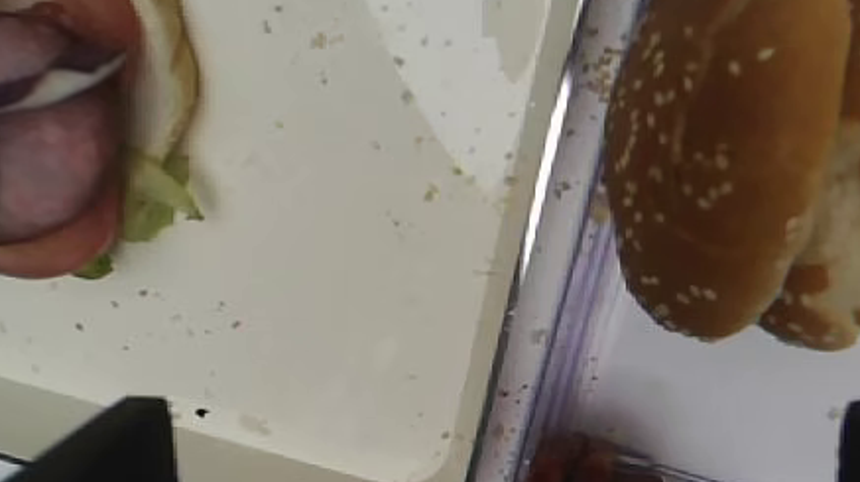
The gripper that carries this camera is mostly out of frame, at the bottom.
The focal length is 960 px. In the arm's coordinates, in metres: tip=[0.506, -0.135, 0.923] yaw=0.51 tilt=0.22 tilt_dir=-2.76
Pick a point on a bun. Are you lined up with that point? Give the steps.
Bun: at (725, 109)
Where the gripper would land: (596, 228)
Error right in the picture ≈ 0.023 m
Error up in the picture ≈ 0.032 m
Picture right, in the arm's axes = (cos(yaw), sin(yaw)) = (cos(0.51), sin(0.51)) = (0.873, 0.488)
Picture up, in the arm's axes = (-sin(yaw), cos(yaw)) = (-0.488, 0.873)
Move = error right × picture right + error up × picture up = 0.023 × (0.873, 0.488) + 0.032 × (-0.488, 0.873) = (0.004, 0.039) m
Goal = tip + move = (0.506, -0.135) + (0.004, 0.039) = (0.510, -0.096) m
Length of the move = √(0.004² + 0.039²) = 0.039 m
Lined up (within 0.02 m)? 0.039 ≥ 0.02, so no
